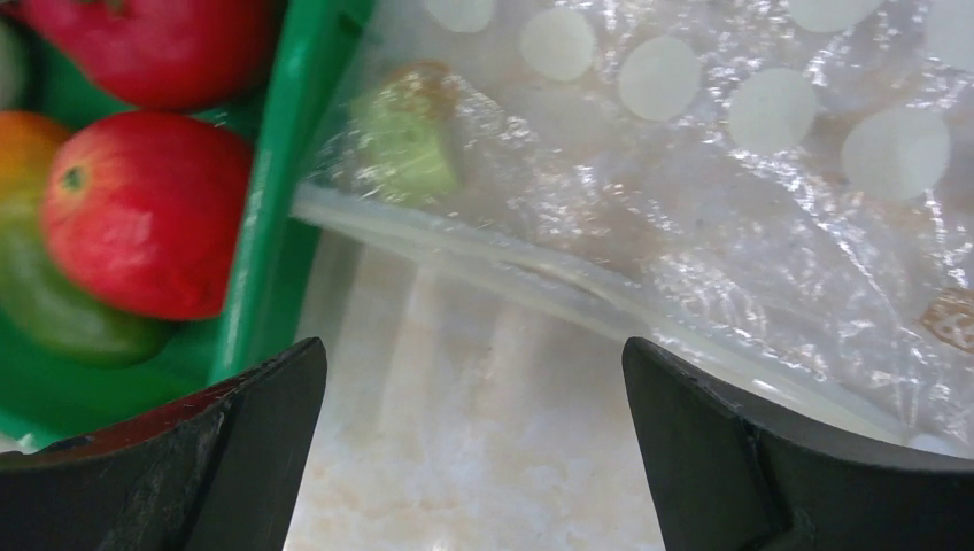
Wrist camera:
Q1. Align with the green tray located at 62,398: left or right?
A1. left

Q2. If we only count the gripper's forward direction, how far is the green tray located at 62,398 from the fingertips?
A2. 0.7 inches

